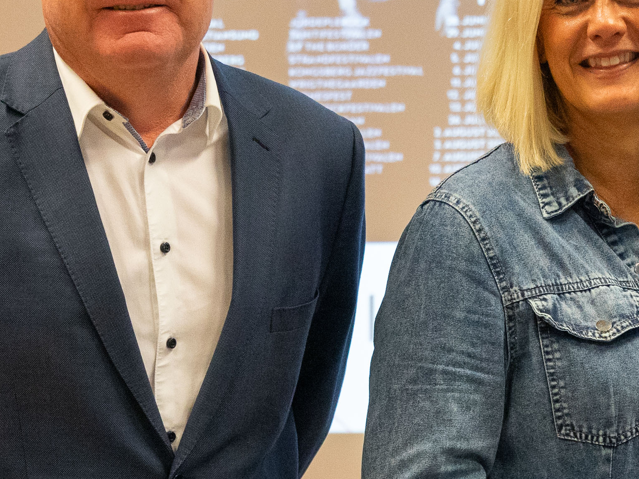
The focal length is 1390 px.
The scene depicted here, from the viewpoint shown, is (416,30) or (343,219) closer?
(343,219)

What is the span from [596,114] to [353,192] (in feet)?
1.17

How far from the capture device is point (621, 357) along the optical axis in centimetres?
149

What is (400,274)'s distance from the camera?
154 cm

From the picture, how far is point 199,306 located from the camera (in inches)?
62.6

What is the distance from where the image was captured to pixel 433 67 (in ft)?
12.1

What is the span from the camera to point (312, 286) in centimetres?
168

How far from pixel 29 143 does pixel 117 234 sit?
5.3 inches

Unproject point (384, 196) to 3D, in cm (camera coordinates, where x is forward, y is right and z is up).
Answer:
(373, 18, 11)

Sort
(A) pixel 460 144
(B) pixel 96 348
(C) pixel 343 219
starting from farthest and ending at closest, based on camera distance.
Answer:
(A) pixel 460 144
(C) pixel 343 219
(B) pixel 96 348

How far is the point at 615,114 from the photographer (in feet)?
5.29

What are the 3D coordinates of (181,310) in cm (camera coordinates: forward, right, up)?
(158, -15, -8)

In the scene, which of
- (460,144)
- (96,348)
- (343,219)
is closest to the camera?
(96,348)

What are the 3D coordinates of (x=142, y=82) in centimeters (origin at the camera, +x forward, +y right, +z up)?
(160, -19, 17)

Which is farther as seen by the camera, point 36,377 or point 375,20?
point 375,20

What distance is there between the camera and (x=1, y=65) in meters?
1.67

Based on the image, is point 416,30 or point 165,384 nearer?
point 165,384

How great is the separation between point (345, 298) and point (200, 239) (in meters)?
0.34

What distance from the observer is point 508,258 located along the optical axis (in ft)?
4.93

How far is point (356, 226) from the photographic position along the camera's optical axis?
1834 mm

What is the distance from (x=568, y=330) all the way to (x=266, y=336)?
0.35 metres

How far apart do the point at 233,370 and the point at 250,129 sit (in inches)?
11.7

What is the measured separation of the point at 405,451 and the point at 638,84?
0.50 m
